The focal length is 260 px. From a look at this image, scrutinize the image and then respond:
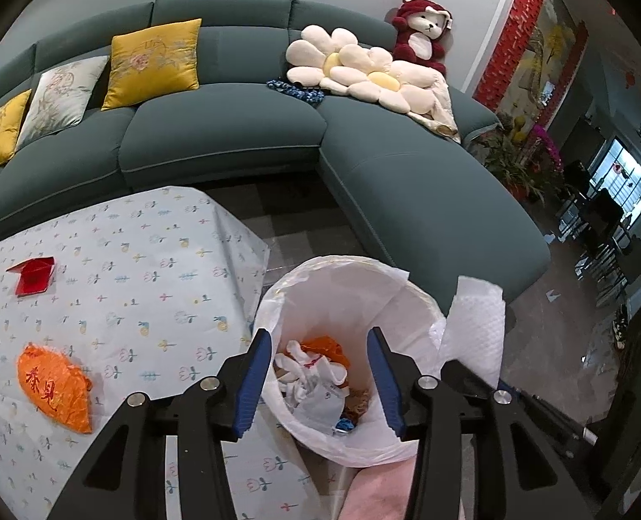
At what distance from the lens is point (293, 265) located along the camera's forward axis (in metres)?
0.907

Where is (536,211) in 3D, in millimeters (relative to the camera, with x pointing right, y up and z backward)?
(2340, 541, -2063)

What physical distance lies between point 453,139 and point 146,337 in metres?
1.352

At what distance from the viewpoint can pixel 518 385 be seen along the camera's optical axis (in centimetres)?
79.3

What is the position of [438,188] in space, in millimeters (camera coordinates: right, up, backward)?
(334, 204, -669)

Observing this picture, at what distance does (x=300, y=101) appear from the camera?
867 mm

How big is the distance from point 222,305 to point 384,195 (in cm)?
49.3

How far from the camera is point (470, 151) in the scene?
5.499 ft

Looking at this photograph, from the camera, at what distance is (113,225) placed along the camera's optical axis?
0.318 meters

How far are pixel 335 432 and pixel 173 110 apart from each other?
0.992m

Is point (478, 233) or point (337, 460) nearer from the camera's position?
point (337, 460)

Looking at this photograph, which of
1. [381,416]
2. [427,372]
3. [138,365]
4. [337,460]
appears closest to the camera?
[337,460]

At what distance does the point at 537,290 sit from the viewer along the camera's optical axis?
1218mm

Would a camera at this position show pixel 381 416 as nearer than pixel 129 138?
Yes

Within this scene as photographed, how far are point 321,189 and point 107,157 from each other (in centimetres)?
92.2

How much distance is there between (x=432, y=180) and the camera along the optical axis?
2.251ft

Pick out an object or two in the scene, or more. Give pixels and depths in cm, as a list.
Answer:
- patterned tablecloth [148, 262]: 29.9 cm

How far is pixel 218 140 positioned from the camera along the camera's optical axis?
0.695 meters
